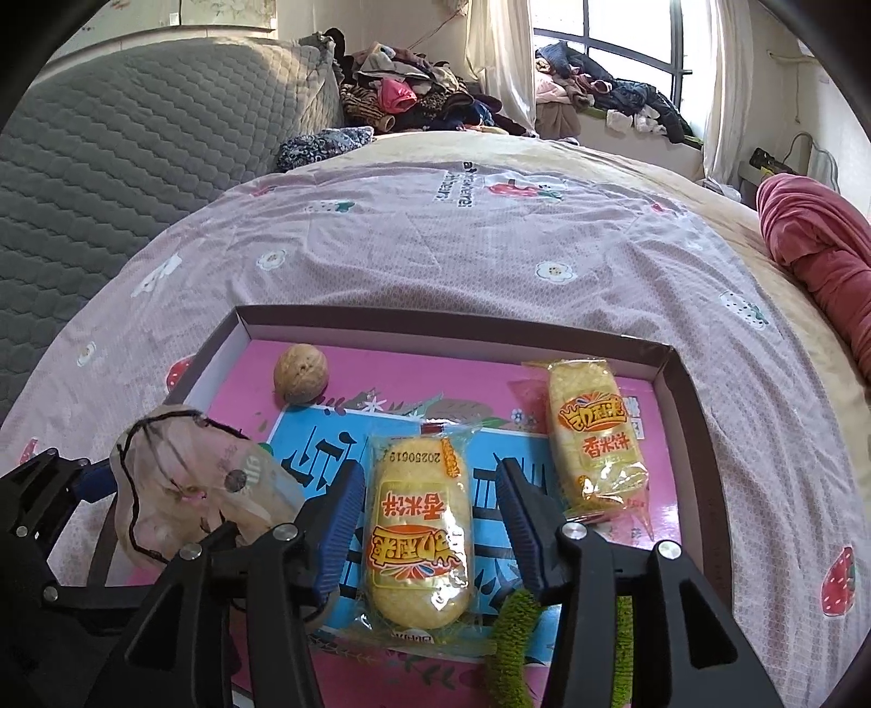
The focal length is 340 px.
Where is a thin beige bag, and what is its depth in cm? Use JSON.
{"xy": [179, 490], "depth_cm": 9.5}
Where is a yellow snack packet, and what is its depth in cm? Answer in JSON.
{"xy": [418, 538], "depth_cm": 11.2}
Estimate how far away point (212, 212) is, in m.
0.45
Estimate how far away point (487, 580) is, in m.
0.12
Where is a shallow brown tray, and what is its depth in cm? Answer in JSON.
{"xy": [436, 321], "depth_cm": 19.9}
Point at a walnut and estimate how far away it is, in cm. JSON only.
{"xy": [299, 374], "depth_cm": 17.7}
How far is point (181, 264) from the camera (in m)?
0.34
